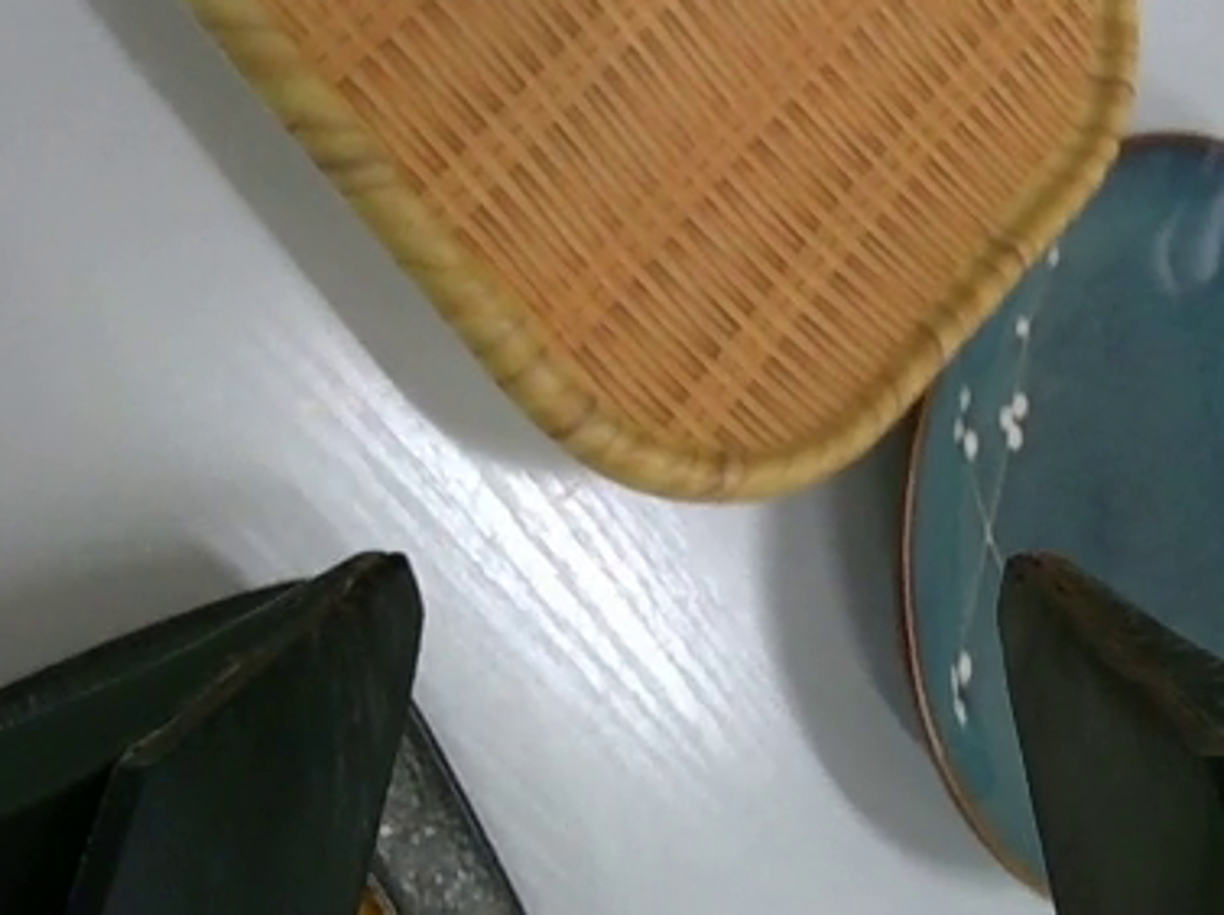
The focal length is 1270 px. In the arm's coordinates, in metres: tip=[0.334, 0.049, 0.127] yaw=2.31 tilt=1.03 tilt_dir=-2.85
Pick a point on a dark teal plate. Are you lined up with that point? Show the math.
Dark teal plate: pixel (1167, 416)
Spot straight below the gripper: (368, 518)
Gap right in the picture ~ 0.234 m
Gap up in the picture ~ 0.019 m
Picture right, in the arm's axes = (cos(yaw), sin(yaw)) = (cos(2.31), sin(2.31)) = (-0.674, 0.739)
Picture up, in the arm's axes = (-sin(yaw), cos(yaw)) = (-0.739, -0.674)
Move = gap right * picture right + gap up * picture up = 0.234 * (-0.674, 0.739) + 0.019 * (-0.739, -0.674) = (-0.172, 0.160) m
Target = tip + move = (0.334, 0.049) + (-0.172, 0.160) = (0.162, 0.209) m
Length of the move = sqrt((-0.172)**2 + 0.160**2) = 0.235 m
Lined up (within 0.02 m)? 0.235 >= 0.02, so no
